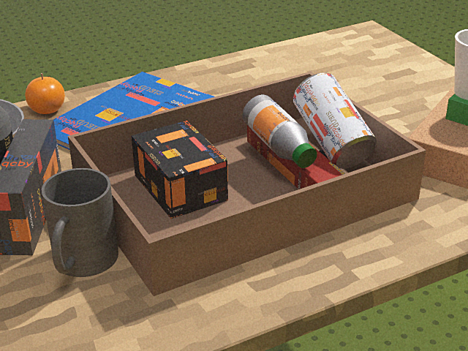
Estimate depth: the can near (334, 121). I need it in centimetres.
Estimated at 103.3 centimetres.

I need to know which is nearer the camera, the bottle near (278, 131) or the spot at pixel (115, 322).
The spot at pixel (115, 322).

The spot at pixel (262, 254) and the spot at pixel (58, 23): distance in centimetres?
I'd say 284.2 centimetres.

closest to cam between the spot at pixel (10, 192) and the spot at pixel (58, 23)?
Closer: the spot at pixel (10, 192)

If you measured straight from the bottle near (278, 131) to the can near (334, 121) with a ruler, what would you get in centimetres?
Looks like 7.4 centimetres.

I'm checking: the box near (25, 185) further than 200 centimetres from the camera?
Nope.

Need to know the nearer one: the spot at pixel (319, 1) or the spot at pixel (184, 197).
The spot at pixel (184, 197) is nearer the lens.

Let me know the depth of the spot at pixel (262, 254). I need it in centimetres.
That's 94.4 centimetres.

